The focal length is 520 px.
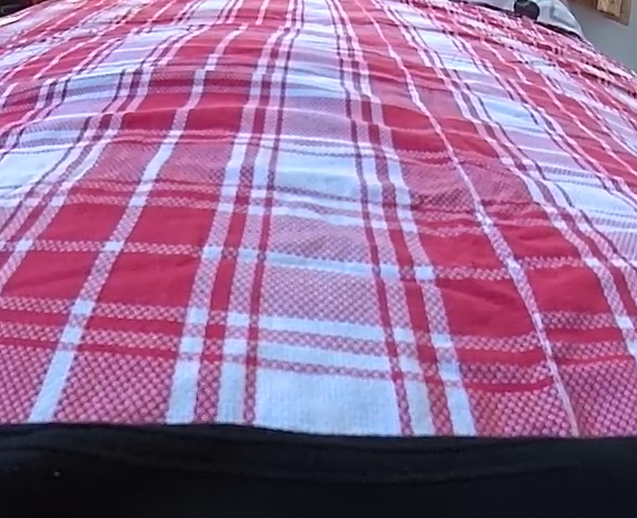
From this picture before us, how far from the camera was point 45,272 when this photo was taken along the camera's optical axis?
178 millimetres

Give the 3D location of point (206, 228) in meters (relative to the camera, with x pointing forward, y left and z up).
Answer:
(0.211, 0.046, 0.014)

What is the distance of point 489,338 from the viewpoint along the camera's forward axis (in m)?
0.173

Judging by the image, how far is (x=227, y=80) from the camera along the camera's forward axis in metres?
0.365

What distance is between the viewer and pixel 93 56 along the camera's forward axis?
434 mm

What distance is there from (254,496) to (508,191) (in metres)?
0.222

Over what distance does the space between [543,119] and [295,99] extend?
216 millimetres

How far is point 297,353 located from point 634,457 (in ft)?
0.343

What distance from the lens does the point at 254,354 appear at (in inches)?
6.09

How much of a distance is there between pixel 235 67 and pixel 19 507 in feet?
1.215

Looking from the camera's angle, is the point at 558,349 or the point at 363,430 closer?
the point at 363,430

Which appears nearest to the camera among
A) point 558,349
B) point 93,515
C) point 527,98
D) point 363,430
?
point 93,515

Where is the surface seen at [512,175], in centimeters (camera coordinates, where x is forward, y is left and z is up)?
(28.8, -11.3, 5.4)

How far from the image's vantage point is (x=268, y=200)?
236 mm

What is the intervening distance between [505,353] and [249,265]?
0.097m

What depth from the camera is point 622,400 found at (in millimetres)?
148

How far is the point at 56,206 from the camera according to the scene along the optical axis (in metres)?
0.220

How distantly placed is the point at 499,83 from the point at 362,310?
1.342 ft

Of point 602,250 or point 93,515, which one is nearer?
point 93,515

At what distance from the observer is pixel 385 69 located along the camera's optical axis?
446mm

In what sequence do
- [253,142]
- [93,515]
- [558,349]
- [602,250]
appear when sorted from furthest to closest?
1. [253,142]
2. [602,250]
3. [558,349]
4. [93,515]

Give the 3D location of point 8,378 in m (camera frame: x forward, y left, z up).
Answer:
(0.135, 0.095, -0.032)

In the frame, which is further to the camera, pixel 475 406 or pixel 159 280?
pixel 159 280
